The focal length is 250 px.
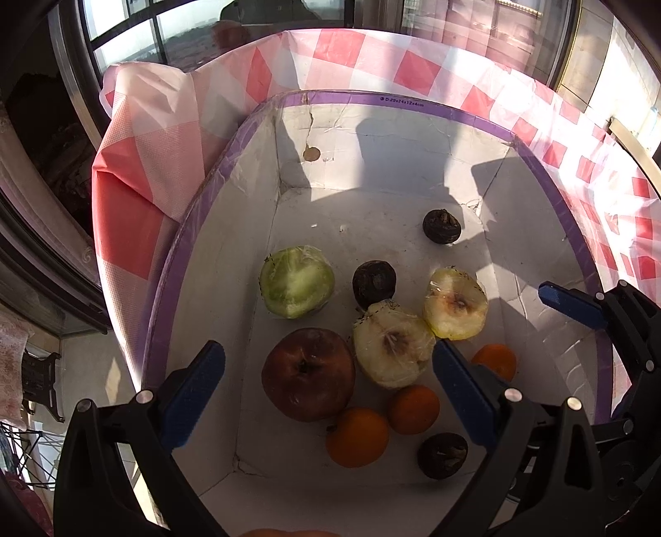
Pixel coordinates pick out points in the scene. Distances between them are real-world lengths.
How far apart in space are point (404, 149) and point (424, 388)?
0.219m

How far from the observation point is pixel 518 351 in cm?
18.1

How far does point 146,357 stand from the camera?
0.084 m

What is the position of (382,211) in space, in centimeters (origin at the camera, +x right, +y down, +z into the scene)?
(5.8, -6.6, 26.7)

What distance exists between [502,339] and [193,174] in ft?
0.923

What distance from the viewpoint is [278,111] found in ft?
0.620

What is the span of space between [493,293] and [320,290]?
179mm

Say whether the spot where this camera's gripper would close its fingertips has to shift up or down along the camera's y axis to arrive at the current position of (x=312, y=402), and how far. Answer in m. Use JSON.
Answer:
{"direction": "down", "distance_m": 0.041}

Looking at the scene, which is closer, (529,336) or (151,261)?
(151,261)

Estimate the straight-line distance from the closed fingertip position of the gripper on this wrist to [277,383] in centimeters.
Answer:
4.5

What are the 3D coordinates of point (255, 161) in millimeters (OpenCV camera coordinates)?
(-59, -88, 183)

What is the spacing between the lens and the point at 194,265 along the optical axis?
12.4cm

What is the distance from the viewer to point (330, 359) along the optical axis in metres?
0.148

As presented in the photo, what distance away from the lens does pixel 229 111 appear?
147 mm

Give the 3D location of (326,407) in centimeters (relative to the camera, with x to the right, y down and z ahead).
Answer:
(-0.2, 8.1, 13.7)

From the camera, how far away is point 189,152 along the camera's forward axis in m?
0.109

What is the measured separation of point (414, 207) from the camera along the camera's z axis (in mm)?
270

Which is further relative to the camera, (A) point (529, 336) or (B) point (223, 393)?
(A) point (529, 336)

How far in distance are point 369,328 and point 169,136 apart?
0.170 metres

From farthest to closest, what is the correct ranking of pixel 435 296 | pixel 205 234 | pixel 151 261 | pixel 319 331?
pixel 435 296, pixel 319 331, pixel 205 234, pixel 151 261

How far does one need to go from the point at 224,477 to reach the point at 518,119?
0.585 meters

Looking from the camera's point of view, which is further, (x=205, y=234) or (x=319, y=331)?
(x=319, y=331)

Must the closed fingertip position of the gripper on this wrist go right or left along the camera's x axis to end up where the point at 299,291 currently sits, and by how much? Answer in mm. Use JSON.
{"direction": "left", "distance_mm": 22}

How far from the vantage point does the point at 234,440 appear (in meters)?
0.157

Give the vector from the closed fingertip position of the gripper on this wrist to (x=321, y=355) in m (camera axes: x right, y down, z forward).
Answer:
(-0.004, 0.015, 0.018)

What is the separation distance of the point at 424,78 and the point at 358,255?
275 mm

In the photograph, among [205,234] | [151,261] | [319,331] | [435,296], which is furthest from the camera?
[435,296]
